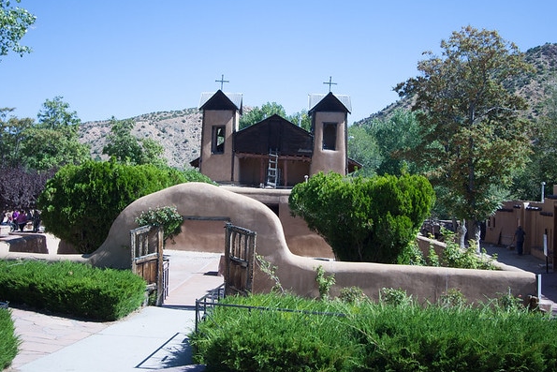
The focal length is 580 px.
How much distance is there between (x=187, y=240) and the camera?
74.3ft

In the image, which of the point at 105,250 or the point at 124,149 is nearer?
the point at 105,250

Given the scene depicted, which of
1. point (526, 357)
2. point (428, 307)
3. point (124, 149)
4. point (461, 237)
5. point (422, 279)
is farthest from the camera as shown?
point (124, 149)

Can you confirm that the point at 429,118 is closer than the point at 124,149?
Yes

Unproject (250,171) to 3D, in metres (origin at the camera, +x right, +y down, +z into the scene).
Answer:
(-1.85, -1.00, 38.53)

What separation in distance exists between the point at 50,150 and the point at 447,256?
44.6m

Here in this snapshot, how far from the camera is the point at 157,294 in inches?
515

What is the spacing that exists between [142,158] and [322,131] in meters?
19.4

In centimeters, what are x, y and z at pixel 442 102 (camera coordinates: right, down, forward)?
(816, -415, 2878)

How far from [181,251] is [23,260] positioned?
368 inches

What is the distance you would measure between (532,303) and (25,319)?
954 centimetres

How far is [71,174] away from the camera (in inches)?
647

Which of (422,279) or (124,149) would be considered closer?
(422,279)

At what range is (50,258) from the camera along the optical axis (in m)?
13.7

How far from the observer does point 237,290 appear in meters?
12.2

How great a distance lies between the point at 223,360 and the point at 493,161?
76.4 ft

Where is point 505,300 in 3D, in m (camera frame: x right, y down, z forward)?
(4.35, 2.19, 11.19)

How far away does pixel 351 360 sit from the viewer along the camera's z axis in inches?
249

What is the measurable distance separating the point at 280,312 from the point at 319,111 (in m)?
27.6

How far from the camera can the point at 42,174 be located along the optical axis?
3313cm

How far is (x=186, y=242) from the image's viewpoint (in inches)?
892

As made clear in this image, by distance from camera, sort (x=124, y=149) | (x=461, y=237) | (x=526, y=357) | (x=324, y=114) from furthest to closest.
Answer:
(x=124, y=149) → (x=324, y=114) → (x=461, y=237) → (x=526, y=357)

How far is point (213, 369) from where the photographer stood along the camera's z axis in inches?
254
